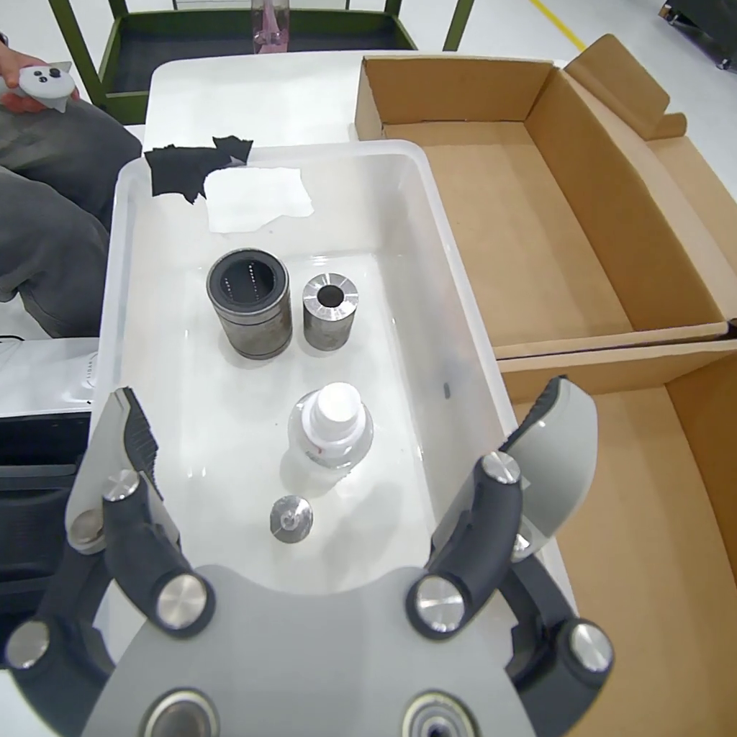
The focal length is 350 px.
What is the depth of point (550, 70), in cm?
33.5
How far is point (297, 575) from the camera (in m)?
0.22
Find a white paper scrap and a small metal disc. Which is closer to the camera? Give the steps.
White paper scrap: at (255, 199), depth ≈ 24.7 cm
Small metal disc: at (291, 519), depth ≈ 18.3 cm
Depths: 18.3 < 24.7
Closer: small metal disc
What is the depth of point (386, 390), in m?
0.27
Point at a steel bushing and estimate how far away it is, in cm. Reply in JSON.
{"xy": [330, 309], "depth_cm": 23.2}
